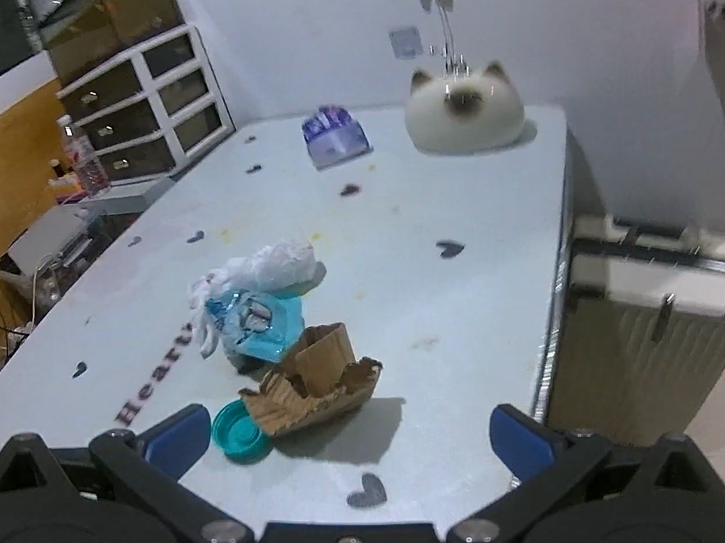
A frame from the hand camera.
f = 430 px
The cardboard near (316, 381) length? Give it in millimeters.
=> Approx. 89 millimeters.
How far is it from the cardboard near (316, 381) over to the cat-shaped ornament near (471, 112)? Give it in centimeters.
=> Approx. 41.7 centimeters.
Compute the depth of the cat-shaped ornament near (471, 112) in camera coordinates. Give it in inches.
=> Approx. 20.3 inches.
